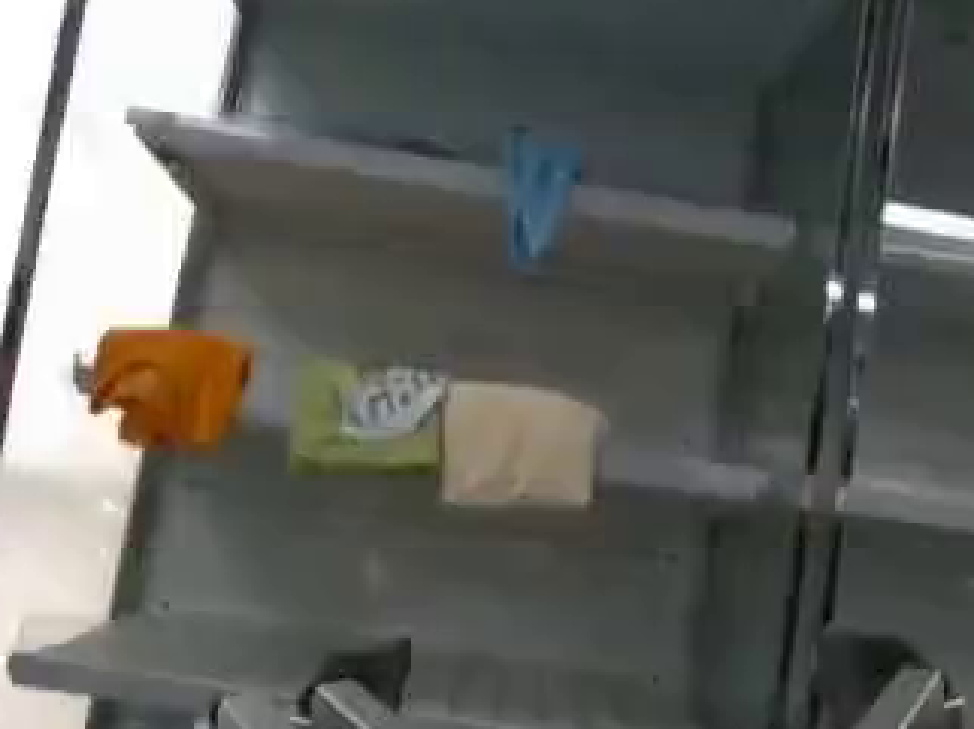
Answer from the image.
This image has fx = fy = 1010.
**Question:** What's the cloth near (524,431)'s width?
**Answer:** Approximately 0.19 m

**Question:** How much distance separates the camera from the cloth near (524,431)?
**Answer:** Approximately 1.27 m

